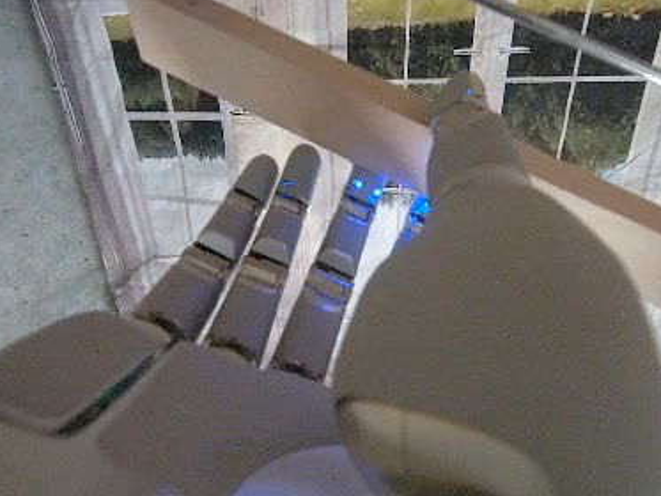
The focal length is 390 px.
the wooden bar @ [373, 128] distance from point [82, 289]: 82.7 cm
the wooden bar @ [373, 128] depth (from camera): 14.0 cm
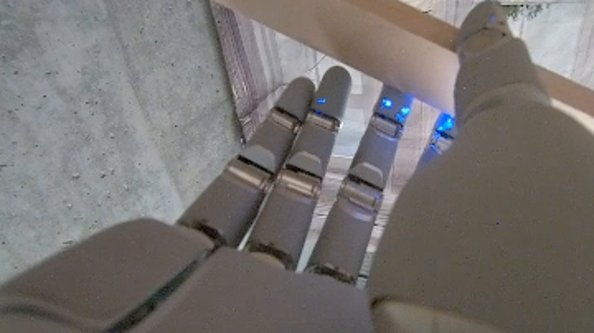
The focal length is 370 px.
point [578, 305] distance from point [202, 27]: 85.2 cm
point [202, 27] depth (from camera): 81.3 cm
